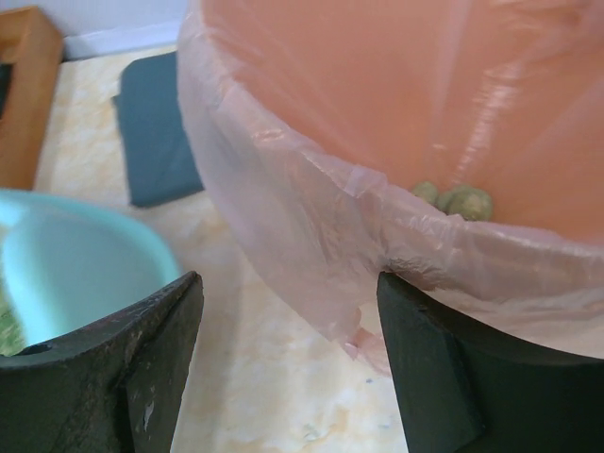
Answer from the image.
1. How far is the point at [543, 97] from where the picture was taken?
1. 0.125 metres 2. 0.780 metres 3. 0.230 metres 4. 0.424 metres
3.
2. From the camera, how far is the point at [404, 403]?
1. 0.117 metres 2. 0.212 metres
1.
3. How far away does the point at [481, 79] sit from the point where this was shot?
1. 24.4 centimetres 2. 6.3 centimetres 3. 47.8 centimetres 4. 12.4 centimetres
1.
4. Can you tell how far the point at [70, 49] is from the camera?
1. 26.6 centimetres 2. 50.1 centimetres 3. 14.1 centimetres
2.
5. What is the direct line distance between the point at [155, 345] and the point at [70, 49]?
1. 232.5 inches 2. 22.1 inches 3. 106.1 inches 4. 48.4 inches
2.
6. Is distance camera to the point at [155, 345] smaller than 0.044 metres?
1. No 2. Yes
1.
